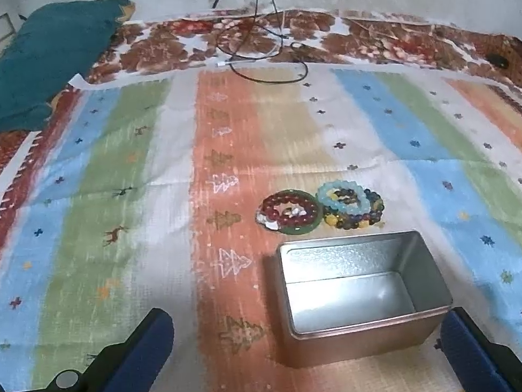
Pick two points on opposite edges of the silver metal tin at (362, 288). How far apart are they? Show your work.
Actual size ≈ 11.1 cm
Edge pixels: (357, 235), (369, 355)
Size in the image = √((369 - 357)² + (355 - 235)²) = 121 px
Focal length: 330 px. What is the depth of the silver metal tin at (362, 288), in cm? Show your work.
Depth = focal length × actual size / size in the image = 330 × 11.1 / 121 = 30.3 cm
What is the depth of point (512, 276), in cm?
36.1
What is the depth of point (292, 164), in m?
0.477
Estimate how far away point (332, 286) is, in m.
0.334
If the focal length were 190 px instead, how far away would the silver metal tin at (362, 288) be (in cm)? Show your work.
Depth = focal length × actual size / size in the image = 190 × 11.1 / 121 = 17.4 cm
